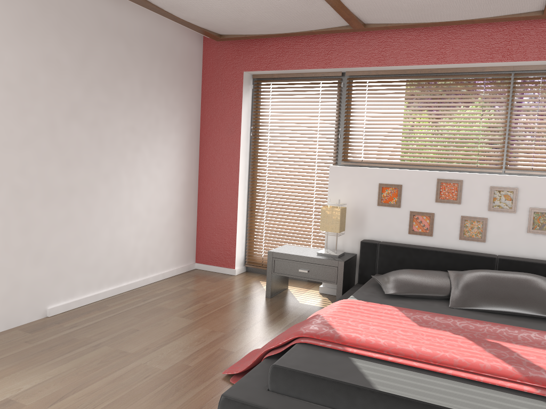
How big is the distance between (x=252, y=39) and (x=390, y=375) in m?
3.63

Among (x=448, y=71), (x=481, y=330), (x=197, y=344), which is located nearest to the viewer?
(x=481, y=330)

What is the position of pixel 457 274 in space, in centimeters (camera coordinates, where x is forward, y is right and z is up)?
(339, 132, -50)

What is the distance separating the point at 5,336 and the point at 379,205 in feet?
9.91

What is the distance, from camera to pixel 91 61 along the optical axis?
364cm

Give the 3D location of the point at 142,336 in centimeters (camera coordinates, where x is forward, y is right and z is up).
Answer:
(319, -88, -89)

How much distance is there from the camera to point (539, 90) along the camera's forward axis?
3863 mm

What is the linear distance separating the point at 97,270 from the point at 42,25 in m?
1.89

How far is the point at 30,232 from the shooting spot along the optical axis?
3.28 m

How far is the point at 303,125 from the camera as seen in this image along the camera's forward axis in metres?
4.74

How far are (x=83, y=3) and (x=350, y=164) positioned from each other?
2626 mm

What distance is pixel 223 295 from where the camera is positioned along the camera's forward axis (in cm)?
423

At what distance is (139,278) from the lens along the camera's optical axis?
4.37 meters

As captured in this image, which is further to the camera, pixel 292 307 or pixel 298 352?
pixel 292 307

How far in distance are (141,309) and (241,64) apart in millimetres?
2577

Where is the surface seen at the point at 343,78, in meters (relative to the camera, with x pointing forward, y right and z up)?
(4.56, 0.68, 1.22)

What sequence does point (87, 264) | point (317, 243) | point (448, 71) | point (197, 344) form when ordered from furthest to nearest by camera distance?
point (317, 243), point (448, 71), point (87, 264), point (197, 344)

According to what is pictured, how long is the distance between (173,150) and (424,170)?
7.80 ft

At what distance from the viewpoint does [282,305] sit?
4010 millimetres

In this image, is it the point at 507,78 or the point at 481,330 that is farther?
the point at 507,78

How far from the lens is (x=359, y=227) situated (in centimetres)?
428

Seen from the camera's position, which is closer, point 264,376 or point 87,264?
point 264,376

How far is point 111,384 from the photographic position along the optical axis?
252cm
